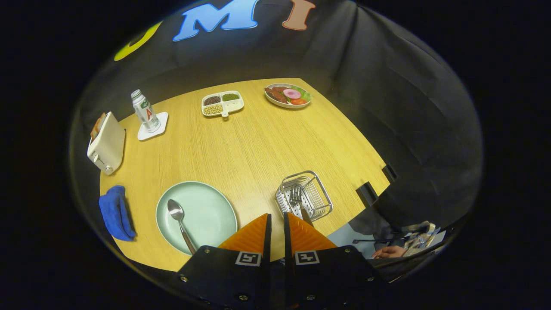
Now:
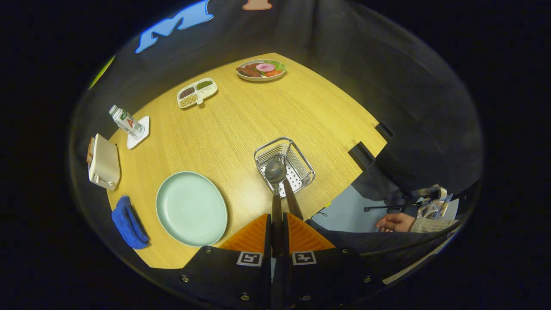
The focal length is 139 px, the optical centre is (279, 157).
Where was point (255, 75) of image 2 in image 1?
[282, 101]
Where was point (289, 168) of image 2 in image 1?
[304, 198]
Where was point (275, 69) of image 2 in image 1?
[301, 98]
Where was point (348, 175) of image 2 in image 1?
[352, 210]
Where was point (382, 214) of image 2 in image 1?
[370, 247]
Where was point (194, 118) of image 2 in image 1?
[216, 129]
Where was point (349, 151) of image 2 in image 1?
[357, 189]
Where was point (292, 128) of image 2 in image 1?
[310, 161]
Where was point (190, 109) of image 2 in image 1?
[212, 119]
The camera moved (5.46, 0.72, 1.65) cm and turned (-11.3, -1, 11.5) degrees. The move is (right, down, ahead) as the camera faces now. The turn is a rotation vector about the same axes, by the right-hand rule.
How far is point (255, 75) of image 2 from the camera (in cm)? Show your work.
In image 1: (282, 101)
Lens distortion: too large to triangulate
Depth by eye ~ 46.0 cm
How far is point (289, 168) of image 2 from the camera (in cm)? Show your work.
In image 1: (304, 198)
Lens distortion: too large to triangulate
Depth by eye ~ 31.6 cm
